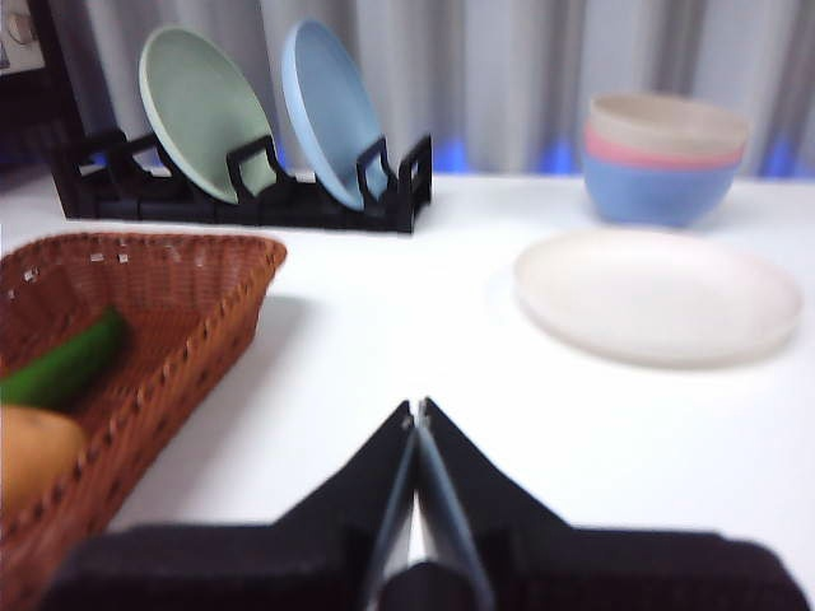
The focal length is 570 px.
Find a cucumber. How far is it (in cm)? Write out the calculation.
Location: (57, 374)
Endpoints: (55, 349), (81, 388)
Apparent size = sqrt((81 - 55)^2 + (388 - 349)^2) = 47 px
Real size ≈ 2.6 cm
Depth = focal length * real size / apparent size = 570 * 2.6 / 47 = 31.5 cm
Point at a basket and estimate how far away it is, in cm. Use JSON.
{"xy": [187, 292], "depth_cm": 42.4}
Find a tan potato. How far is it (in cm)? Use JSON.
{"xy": [43, 442], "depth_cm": 23.3}
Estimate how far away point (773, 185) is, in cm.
71.4
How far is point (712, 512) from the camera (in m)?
0.27
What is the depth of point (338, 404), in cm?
35.0
